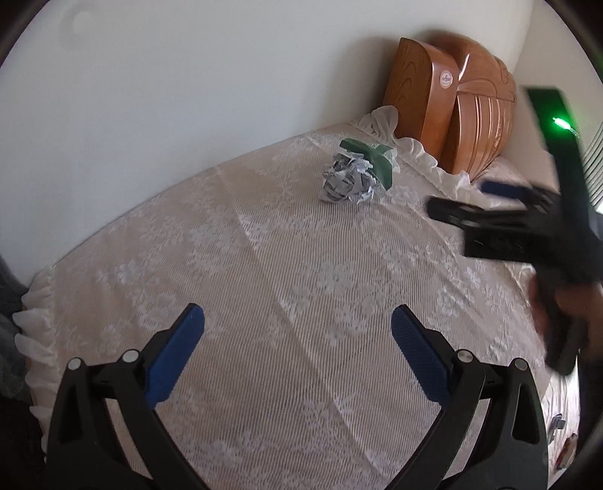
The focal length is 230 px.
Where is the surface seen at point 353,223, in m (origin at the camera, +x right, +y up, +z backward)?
(0.063, 0.025, -0.254)

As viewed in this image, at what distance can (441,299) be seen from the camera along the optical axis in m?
0.208

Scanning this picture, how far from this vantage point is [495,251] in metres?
0.095

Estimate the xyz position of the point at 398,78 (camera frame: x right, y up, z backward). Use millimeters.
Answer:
(173, 286, -293)

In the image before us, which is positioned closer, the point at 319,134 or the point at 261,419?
the point at 261,419

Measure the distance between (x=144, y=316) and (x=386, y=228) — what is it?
0.904ft

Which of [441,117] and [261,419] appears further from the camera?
[441,117]

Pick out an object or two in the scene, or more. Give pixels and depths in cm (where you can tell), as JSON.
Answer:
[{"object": "white wall", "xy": [189, 94], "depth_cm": 20.6}, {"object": "green wrapper", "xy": [371, 160], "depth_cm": 23.9}, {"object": "wooden headboard", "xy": [452, 113], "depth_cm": 34.5}, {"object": "lace-covered table", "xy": [264, 302]}]

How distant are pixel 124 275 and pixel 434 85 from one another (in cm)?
51.3

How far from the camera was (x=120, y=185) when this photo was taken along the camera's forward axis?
8.96 inches

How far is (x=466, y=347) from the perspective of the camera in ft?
0.592

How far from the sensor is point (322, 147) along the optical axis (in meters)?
0.334

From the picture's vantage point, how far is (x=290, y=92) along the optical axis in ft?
0.915

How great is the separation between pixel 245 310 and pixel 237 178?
0.574 feet

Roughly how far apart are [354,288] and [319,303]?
37mm

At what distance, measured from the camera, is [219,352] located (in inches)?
6.89

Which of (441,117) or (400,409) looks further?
(441,117)

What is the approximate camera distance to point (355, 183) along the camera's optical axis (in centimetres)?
22.6
